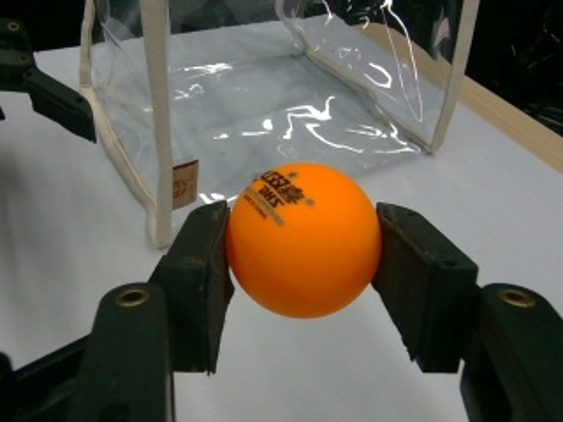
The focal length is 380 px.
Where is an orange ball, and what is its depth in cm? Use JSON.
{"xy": [303, 225], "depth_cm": 7.0}
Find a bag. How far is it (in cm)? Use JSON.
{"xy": [238, 88], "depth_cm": 37.6}
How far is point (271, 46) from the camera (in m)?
0.440
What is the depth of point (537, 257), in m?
0.270
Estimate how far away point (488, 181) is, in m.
0.319
